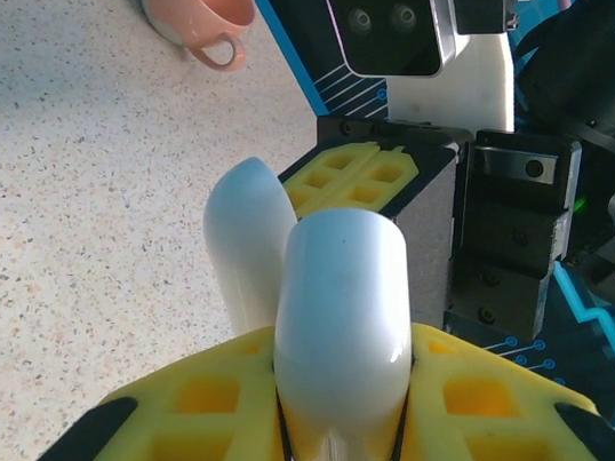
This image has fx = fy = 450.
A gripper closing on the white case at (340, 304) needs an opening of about 2.0 cm.
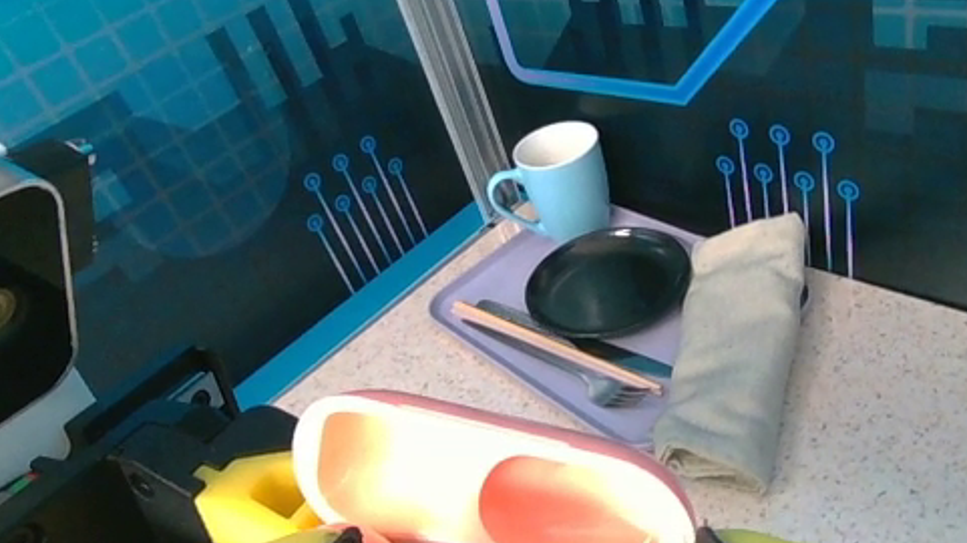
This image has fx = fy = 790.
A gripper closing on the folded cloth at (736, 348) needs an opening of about 8.9 cm.
